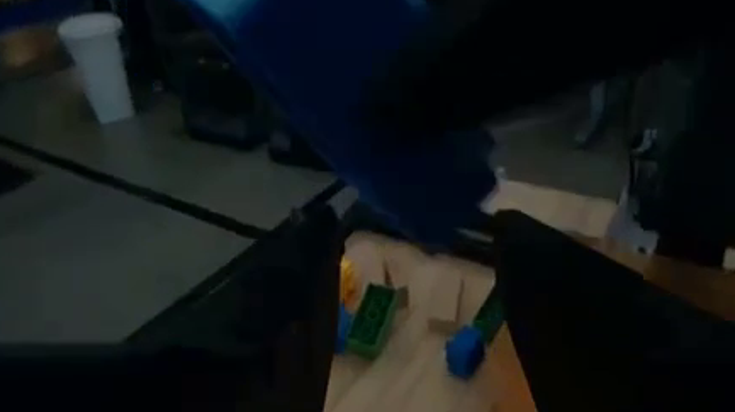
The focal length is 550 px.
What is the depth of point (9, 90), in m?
4.043
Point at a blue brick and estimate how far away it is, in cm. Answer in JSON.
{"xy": [464, 353], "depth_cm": 47.3}
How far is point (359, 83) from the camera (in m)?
0.068
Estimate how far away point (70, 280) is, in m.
2.061
